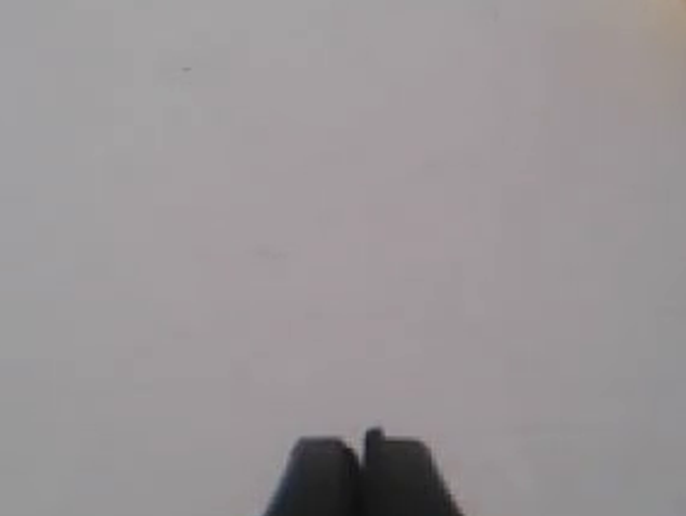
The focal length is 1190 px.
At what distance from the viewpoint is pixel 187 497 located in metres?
0.234

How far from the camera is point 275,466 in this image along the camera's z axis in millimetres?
238

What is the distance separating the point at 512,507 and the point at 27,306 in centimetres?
11.3

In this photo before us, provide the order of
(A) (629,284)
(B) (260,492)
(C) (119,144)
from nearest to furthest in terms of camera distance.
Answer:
1. (B) (260,492)
2. (A) (629,284)
3. (C) (119,144)

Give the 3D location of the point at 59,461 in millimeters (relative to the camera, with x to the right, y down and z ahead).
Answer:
(-56, 40, 239)

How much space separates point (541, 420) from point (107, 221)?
0.109 m

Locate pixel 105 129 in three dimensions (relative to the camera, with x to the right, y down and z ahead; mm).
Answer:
(-60, -32, 298)

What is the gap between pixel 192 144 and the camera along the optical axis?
0.294 m

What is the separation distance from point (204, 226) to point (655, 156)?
0.111 metres

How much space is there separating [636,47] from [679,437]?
11.8 cm

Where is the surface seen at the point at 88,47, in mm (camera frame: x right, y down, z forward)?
(-68, -56, 317)

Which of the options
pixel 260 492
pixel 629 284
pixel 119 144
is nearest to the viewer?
pixel 260 492

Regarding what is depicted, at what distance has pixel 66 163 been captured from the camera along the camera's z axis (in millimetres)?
290

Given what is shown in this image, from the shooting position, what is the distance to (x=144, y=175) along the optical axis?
28.8cm

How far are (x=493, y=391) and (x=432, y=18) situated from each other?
0.392 feet

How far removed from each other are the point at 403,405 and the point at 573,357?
3.8 centimetres

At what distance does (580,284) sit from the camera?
0.875 ft

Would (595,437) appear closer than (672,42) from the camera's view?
Yes

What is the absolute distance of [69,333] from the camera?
259 millimetres

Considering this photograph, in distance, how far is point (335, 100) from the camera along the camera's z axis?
30.4 cm

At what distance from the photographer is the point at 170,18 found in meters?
0.324

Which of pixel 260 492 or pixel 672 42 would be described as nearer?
pixel 260 492
